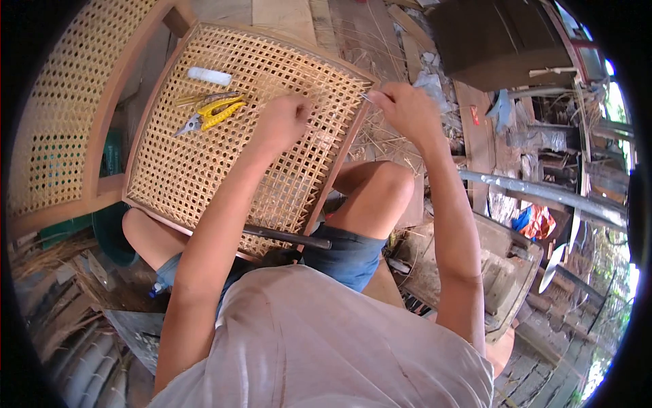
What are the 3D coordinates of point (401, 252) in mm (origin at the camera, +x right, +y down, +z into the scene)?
(469, 219, 1233)

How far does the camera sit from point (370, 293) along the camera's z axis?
0.999 m

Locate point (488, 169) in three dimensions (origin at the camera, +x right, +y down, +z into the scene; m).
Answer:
(1.166, -0.342, 1.134)

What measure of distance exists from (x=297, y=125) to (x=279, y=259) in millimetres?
282

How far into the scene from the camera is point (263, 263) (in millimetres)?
435

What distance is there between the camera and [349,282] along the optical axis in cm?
47.1

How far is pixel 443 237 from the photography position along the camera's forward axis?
28.1 cm

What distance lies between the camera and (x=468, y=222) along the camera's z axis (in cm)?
25.4

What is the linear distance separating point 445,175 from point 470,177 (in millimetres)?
880

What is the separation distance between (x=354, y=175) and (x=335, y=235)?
178 mm

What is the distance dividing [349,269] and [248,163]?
315 millimetres

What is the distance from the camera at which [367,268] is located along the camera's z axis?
49.0 cm

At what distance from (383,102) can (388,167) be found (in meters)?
0.178

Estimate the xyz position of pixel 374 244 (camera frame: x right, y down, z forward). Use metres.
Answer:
(0.107, 0.060, 0.454)

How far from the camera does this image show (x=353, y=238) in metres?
0.455

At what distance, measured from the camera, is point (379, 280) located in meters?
1.023

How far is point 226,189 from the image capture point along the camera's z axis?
0.257 meters
